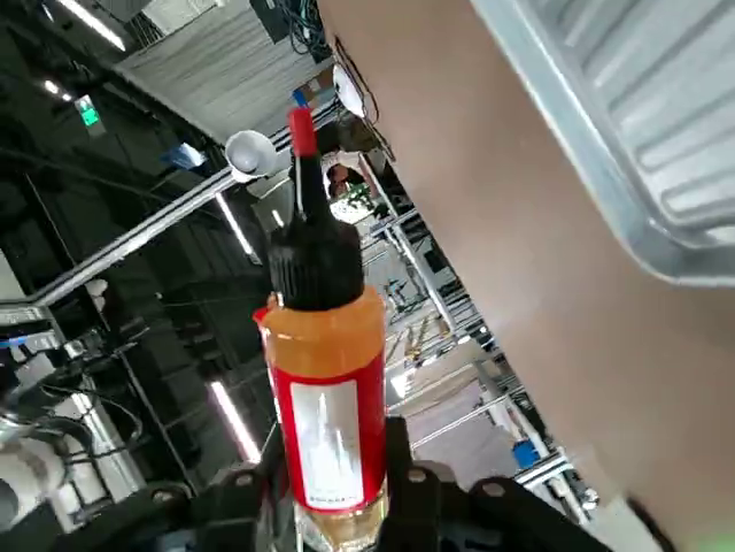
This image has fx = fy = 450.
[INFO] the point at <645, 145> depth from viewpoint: 164 mm
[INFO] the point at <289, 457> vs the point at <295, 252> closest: The point at <295, 252>
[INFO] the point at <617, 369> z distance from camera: 355 mm
